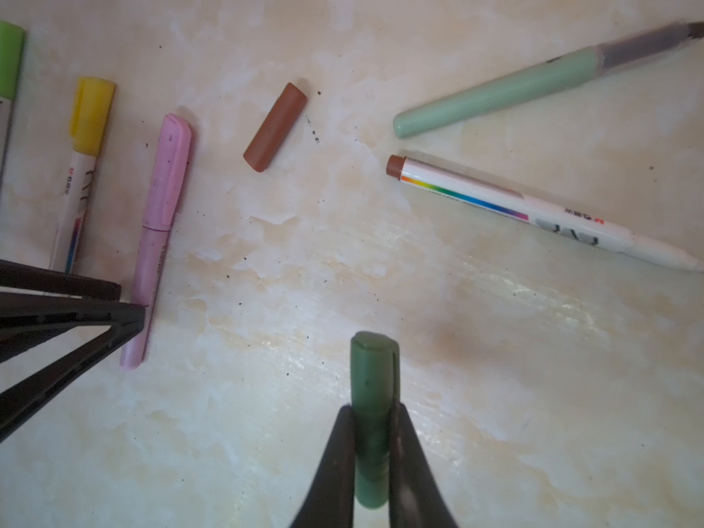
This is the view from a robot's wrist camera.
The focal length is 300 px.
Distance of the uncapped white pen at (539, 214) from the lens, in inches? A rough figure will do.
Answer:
About 5 in
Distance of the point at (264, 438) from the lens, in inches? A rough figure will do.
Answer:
About 7 in
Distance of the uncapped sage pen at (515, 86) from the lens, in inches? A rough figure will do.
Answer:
About 4 in
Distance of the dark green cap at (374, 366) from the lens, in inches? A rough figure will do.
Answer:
About 3 in
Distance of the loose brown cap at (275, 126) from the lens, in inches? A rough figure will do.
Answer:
About 6 in
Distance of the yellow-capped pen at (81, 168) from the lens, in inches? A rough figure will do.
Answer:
About 7 in
